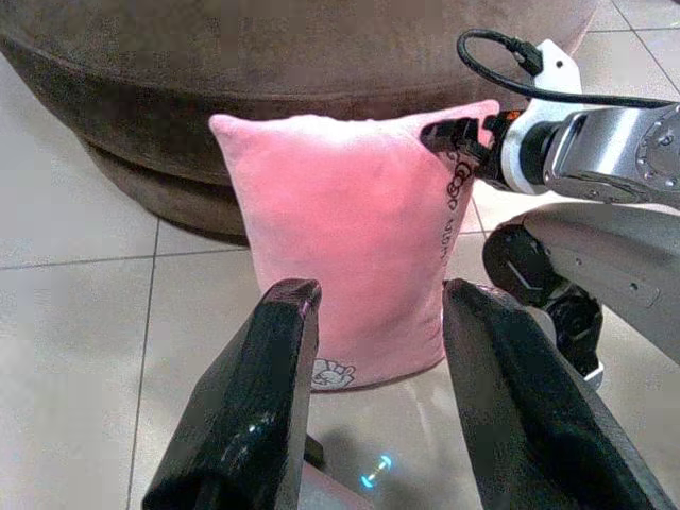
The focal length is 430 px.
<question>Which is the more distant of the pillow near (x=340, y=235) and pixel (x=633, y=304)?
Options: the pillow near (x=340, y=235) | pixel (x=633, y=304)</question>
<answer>the pillow near (x=340, y=235)</answer>
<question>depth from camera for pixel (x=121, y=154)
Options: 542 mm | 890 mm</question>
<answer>542 mm</answer>
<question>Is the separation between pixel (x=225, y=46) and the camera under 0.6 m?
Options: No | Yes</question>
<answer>Yes</answer>
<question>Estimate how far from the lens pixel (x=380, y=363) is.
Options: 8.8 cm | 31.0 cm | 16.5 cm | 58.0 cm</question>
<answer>58.0 cm</answer>
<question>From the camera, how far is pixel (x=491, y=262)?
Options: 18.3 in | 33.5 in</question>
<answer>18.3 in</answer>
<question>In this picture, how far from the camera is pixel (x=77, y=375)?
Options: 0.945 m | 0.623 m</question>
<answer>0.623 m</answer>
